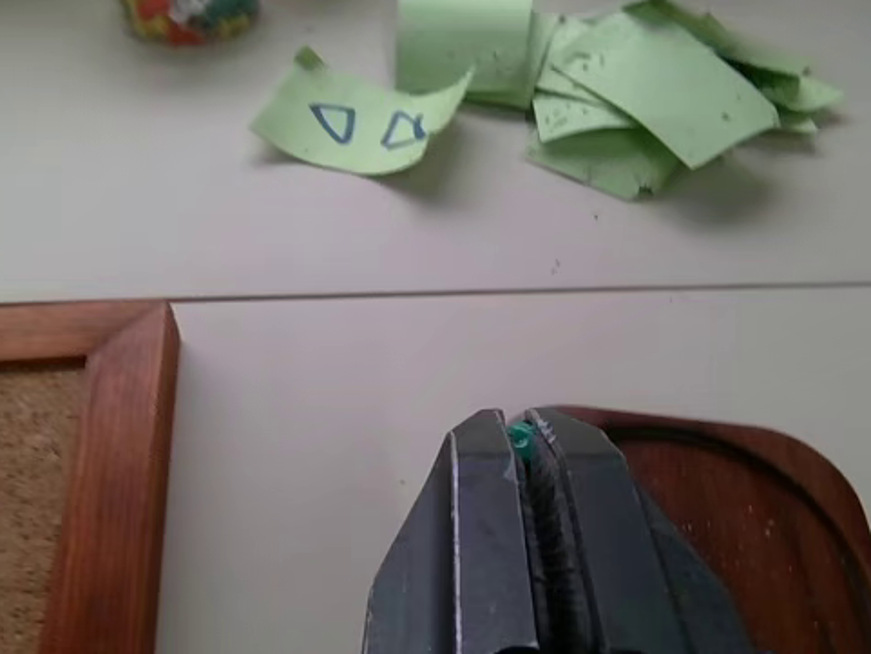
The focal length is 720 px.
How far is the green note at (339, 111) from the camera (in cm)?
25.9
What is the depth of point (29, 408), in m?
0.164
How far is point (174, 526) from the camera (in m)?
0.164
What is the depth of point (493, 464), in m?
0.076
